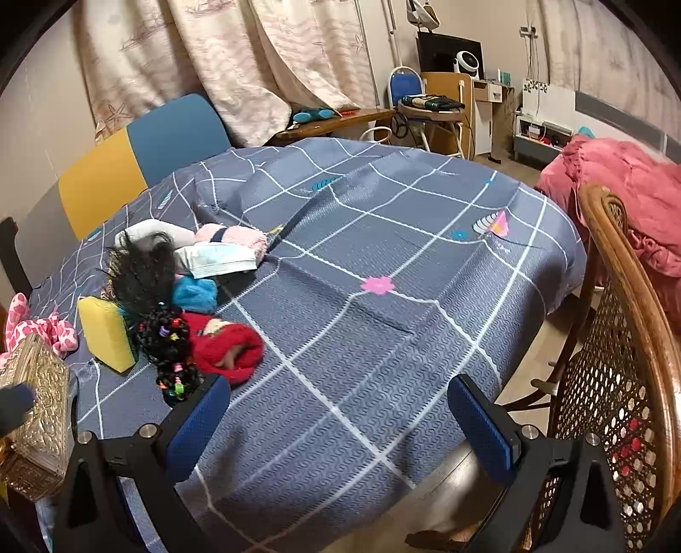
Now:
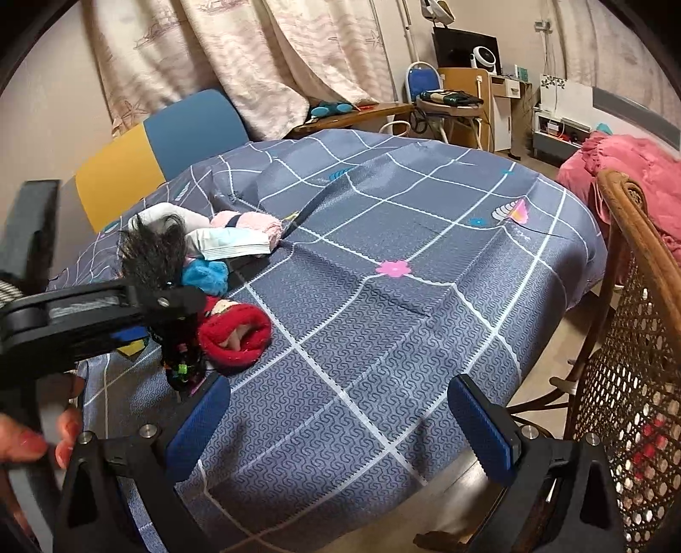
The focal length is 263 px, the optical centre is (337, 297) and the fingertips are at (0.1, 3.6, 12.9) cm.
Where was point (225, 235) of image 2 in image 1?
[212, 252]
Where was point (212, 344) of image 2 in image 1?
[208, 364]
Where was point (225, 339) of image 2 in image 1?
[220, 360]
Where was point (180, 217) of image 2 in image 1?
[168, 235]
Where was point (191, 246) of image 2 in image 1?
[180, 263]
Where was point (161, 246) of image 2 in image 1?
[150, 264]
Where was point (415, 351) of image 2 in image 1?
[401, 366]
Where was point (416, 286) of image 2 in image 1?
[401, 304]
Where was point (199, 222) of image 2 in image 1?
[187, 238]
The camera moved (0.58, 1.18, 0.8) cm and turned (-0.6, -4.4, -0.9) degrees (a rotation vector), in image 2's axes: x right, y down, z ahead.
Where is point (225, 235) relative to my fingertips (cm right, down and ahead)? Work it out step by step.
Same point in image 1: (212, 252)
Lens distortion: too large to triangulate
Depth by eye ≈ 22.8 cm
Right of the camera ≈ -10.7 cm
Down from the camera ≈ -6.0 cm
Offset = (right, down, depth) - fingertips = (-10.7, -6.0, 22.8) - (0.1, 3.6, 12.9) = (-10.8, -9.6, 9.9) cm
Is that point where the fingertips would close? no
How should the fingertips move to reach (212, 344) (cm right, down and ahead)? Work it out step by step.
Same point in image 1: (208, 364)
Lens distortion: too large to triangulate
Depth by eye ≈ 15.4 cm
Right of the camera ≈ -8.1 cm
Down from the camera ≈ 3.0 cm
Offset = (right, down, depth) - fingertips = (-8.1, 3.0, 15.4) - (0.1, 3.6, 12.9) = (-8.2, -0.6, 2.5) cm
Is that point where the fingertips would close? no
